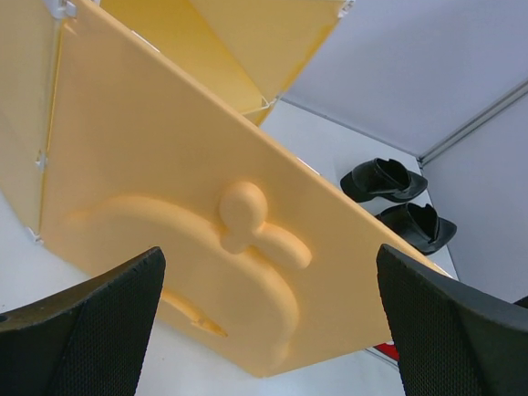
Q1. Looking at the picture, what's the actual width of the black loafer at (378,177)? [millimeters]
A1. 88

